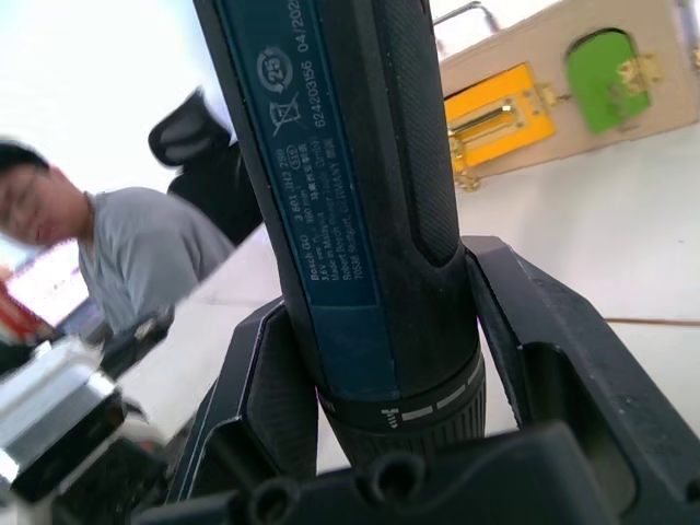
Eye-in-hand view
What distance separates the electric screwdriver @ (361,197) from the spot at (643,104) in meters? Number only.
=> 0.358
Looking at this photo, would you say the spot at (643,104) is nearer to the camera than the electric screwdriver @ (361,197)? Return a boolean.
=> False
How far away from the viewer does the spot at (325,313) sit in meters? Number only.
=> 0.071
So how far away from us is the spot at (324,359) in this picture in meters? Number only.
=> 0.076
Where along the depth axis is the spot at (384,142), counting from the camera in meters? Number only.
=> 0.061
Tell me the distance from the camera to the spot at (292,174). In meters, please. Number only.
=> 0.063
